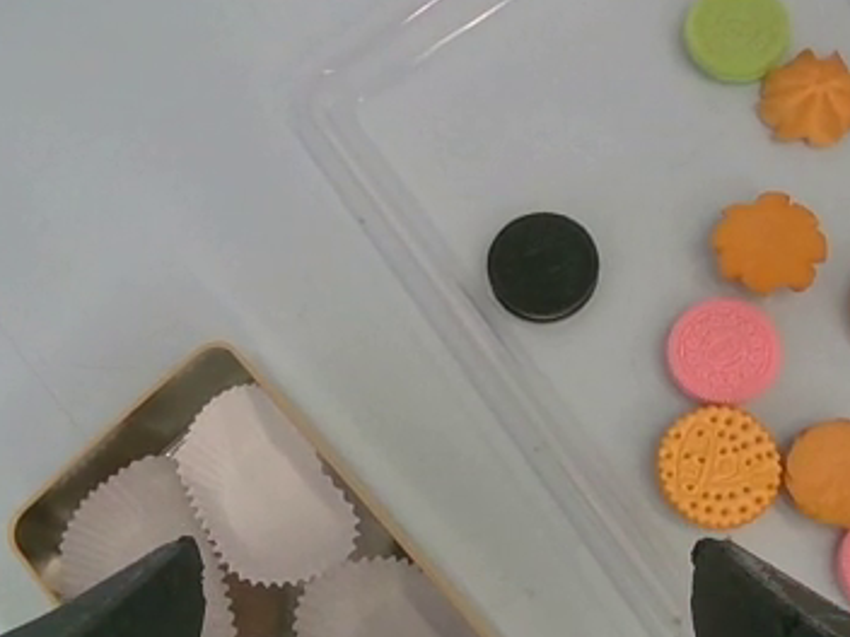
(1) Should a stitched panorama frame go on the right or left edge to reveal more space on the cookies's side of the gripper?
Solution: Right.
(2) Want the cookies farther from the image centre? Push it from which side, left or right?
Solution: Left.
